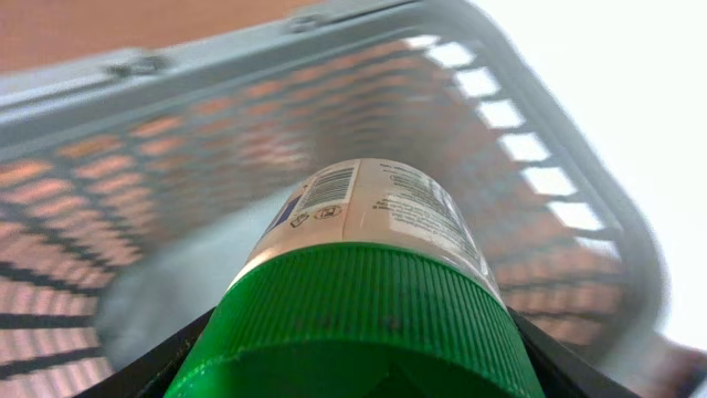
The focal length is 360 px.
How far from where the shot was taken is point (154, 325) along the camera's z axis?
355 mm

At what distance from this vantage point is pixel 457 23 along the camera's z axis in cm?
29.3

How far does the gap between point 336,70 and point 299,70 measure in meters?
0.037

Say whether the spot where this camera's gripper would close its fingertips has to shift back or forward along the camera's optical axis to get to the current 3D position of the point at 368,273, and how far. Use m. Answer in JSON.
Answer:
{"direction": "back", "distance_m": 0.035}

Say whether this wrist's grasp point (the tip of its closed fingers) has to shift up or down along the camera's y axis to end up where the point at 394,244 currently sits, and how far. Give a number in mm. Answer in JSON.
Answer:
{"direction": "up", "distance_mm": 25}

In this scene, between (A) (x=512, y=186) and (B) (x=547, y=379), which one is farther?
(A) (x=512, y=186)

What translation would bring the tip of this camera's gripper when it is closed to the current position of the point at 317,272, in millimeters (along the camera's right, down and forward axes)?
(-6, -21, -33)

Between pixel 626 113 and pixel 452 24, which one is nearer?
pixel 452 24

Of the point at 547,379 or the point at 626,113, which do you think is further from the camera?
the point at 626,113

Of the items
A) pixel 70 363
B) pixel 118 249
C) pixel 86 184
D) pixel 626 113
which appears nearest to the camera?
pixel 86 184

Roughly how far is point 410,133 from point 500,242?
152 millimetres

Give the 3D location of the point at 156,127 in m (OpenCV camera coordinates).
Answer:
(-0.121, -0.043, 0.216)

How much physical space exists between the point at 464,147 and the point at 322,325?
0.334 m

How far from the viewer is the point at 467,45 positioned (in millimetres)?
301

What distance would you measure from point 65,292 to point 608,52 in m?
0.637

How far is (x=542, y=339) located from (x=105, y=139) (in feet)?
0.754

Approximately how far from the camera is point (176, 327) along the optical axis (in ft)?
1.182

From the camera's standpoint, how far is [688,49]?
394 mm

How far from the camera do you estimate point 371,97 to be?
1.153ft

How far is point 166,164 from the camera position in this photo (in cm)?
25.3

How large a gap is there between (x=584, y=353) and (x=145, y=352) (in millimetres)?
379

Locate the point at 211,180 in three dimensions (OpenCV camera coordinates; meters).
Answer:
(-0.126, -0.016, 0.311)

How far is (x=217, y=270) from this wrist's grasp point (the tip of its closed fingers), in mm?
334

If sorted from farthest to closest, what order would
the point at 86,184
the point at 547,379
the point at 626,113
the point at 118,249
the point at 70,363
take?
the point at 626,113 → the point at 118,249 → the point at 70,363 → the point at 86,184 → the point at 547,379

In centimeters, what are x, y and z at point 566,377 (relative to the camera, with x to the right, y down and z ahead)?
(3.5, 3.0, 6.0)

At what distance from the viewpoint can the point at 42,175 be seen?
0.196 m

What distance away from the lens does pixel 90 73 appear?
0.564 feet
